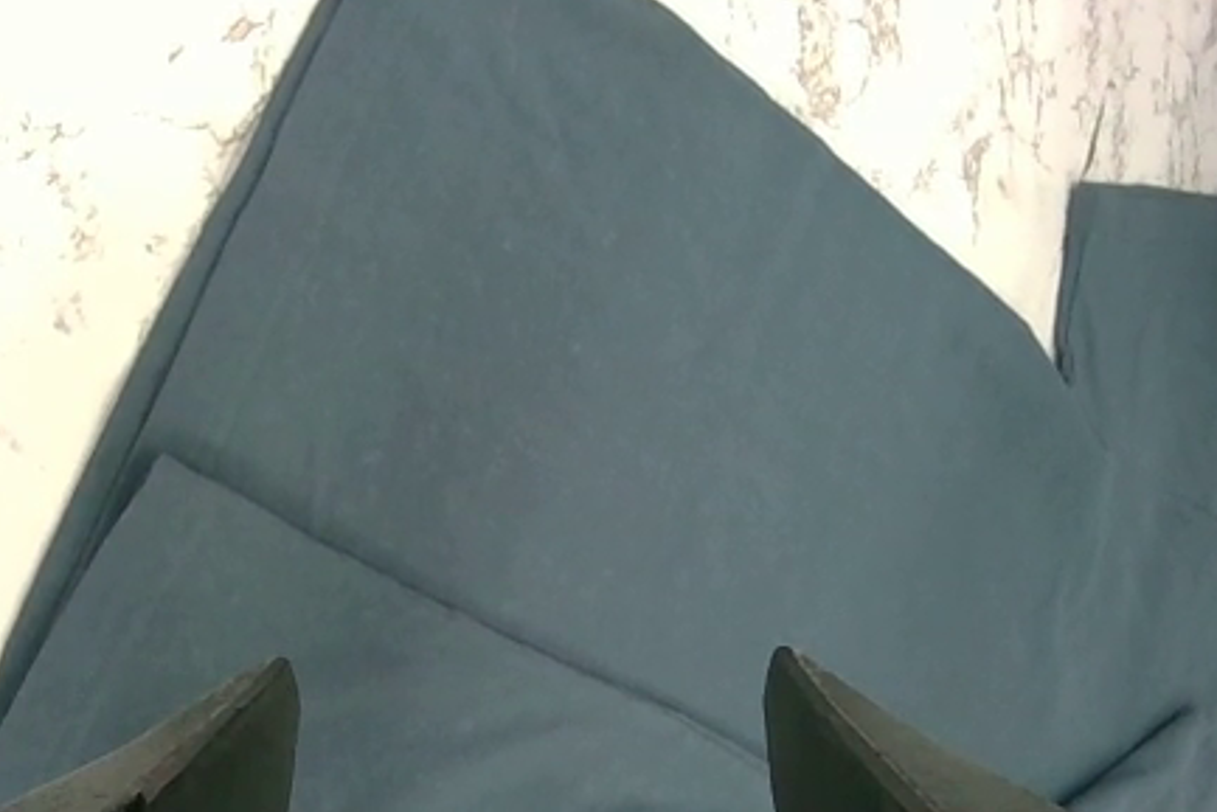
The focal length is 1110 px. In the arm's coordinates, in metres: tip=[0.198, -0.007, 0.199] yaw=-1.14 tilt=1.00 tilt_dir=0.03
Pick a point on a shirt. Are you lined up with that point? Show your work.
Shirt: at (692, 425)
Spot straight below the gripper: (185, 613)
Error right in the image: about 0.184 m
Error up in the image: about 0.064 m
Image right, in the arm's axes = (cos(yaw), sin(yaw)) = (cos(-1.14), sin(-1.14)) = (0.418, -0.909)
Image up, in the arm's axes = (-sin(yaw), cos(yaw)) = (0.909, 0.418)
Move = error right * image right + error up * image up = 0.184 * (0.418, -0.909) + 0.064 * (0.909, 0.418) = (0.135, -0.141) m
Target = tip + move = (0.198, -0.007) + (0.135, -0.141) = (0.333, -0.148) m
Length of the move = sqrt(0.135^2 + (-0.141)^2) = 0.195 m
Lined up (within 0.02 m)? 0.195 >= 0.02, so no
